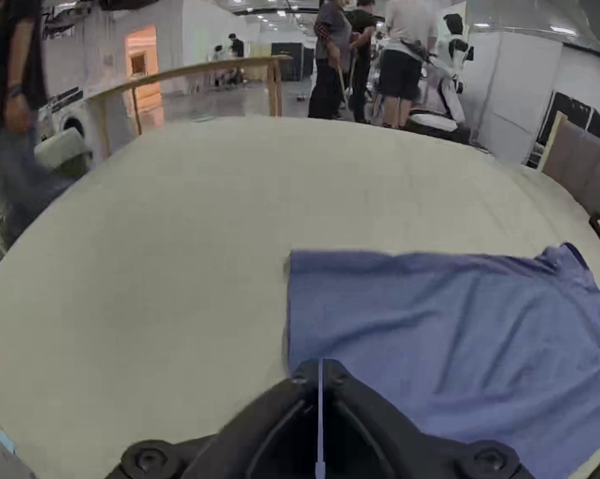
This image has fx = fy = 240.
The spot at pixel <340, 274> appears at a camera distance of 27.8 centimetres.
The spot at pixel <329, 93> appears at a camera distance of 192.9 centimetres.
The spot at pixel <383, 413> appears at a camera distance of 6.2 centimetres.
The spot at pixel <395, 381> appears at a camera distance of 17.9 centimetres.
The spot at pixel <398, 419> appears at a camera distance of 5.8 centimetres.
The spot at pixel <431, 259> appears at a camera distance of 29.0 centimetres.
